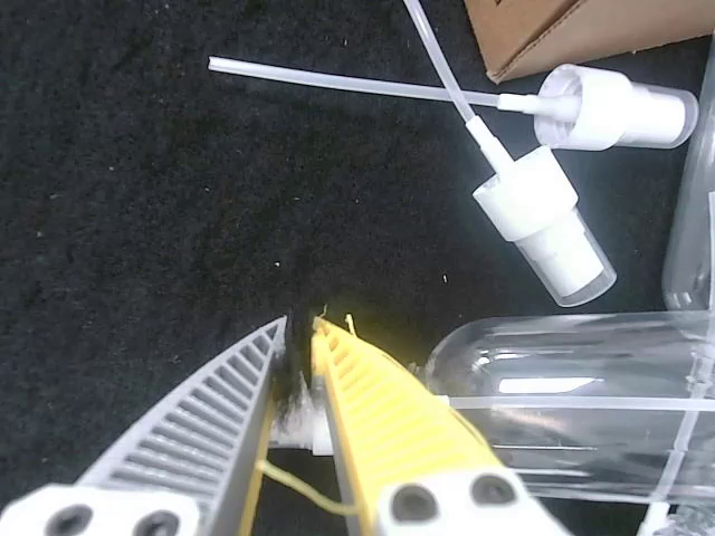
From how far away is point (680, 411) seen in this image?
117mm

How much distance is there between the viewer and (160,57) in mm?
150

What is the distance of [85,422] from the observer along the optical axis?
13.4cm

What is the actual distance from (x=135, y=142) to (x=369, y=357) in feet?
0.298

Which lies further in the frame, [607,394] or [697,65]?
[697,65]

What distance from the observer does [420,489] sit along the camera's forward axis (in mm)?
78

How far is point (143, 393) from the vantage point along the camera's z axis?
0.137m

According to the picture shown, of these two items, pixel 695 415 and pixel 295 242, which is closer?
pixel 695 415

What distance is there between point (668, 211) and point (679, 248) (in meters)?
0.015

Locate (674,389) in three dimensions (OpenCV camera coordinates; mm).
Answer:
(76, 29, 118)

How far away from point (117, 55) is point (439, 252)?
0.365ft

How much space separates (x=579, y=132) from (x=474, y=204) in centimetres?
3.5

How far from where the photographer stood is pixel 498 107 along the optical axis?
0.154 m

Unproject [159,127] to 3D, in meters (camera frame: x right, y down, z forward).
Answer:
(-0.053, -0.039, 0.147)

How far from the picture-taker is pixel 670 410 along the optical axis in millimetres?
117

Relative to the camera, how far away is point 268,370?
0.377ft
